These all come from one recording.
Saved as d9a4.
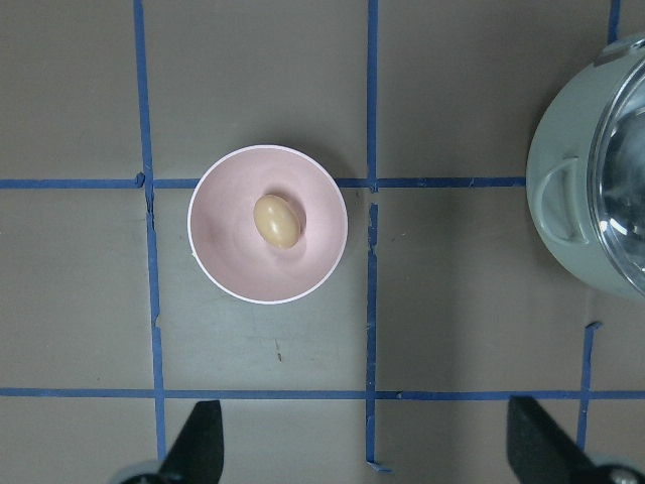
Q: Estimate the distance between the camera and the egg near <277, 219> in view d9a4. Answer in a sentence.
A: The distance from the camera to the egg near <277, 219> in view d9a4 comes out to 46.0 cm.
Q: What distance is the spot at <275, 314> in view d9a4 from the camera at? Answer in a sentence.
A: The distance from the camera to the spot at <275, 314> in view d9a4 is 51.8 cm.
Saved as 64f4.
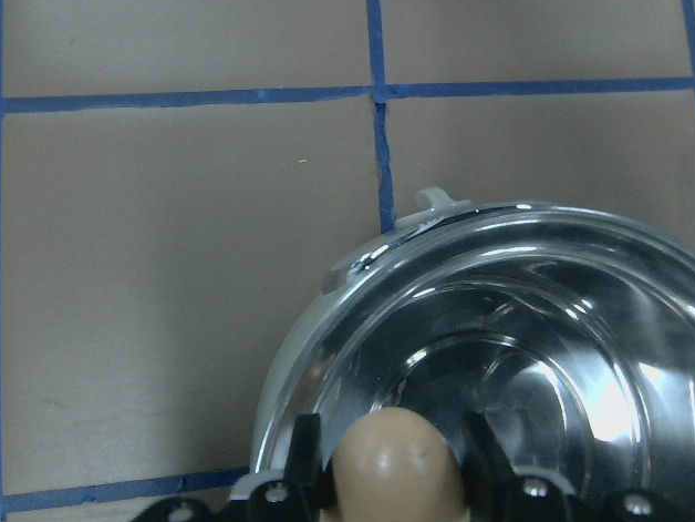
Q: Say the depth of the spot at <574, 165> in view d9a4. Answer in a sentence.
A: From the lens, the spot at <574, 165> in view d9a4 is about 37.7 cm away.
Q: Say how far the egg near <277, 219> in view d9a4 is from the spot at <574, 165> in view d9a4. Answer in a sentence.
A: Between the egg near <277, 219> in view d9a4 and the spot at <574, 165> in view d9a4, the distance is 26.6 cm.
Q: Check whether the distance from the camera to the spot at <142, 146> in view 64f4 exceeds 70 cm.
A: No
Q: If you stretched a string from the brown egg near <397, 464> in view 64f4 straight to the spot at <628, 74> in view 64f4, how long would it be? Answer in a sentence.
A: The vector from the brown egg near <397, 464> in view 64f4 to the spot at <628, 74> in view 64f4 has a length of 35.1 cm.
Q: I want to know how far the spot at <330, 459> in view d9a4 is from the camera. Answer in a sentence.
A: From where the picture was taken, the spot at <330, 459> in view d9a4 is about 54.1 cm away.
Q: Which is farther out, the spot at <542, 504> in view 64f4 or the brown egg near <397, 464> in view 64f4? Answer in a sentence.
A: As for the spot at <542, 504> in view 64f4 and the brown egg near <397, 464> in view 64f4, the farther away is the brown egg near <397, 464> in view 64f4.
